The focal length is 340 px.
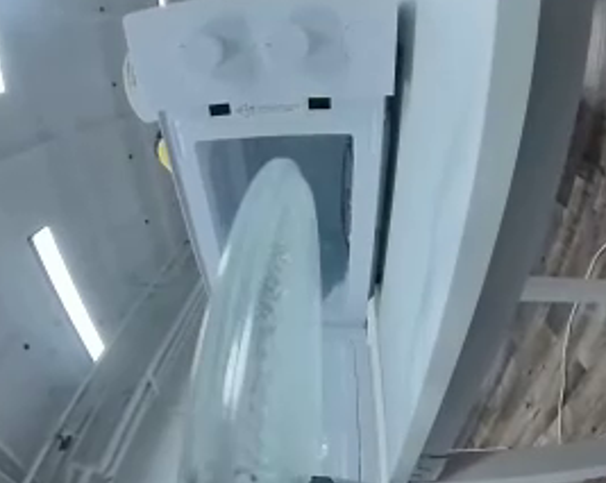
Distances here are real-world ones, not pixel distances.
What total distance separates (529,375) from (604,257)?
1.914 ft

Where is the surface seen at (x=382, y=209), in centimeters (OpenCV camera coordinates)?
(9.9, -4.1, 43.2)

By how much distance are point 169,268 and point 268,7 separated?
4.95m

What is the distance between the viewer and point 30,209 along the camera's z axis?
8.727 ft

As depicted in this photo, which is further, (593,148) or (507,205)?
(593,148)

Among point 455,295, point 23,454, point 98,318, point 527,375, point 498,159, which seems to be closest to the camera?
point 498,159

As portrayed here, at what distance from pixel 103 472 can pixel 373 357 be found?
324.8cm

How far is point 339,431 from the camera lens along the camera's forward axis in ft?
1.25

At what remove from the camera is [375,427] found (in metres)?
0.38

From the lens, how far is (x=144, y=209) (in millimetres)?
4476

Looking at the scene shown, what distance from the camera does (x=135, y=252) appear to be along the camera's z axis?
4.22m

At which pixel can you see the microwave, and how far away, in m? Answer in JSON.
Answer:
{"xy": [262, 55], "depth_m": 0.292}

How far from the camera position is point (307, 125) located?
357mm

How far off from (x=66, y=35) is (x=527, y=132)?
4367 mm

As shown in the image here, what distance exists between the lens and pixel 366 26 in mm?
275

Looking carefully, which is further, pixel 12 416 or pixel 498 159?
pixel 12 416

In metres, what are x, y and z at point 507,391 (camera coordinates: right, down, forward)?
(0.922, 0.628, 1.287)

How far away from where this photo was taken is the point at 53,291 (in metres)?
2.27
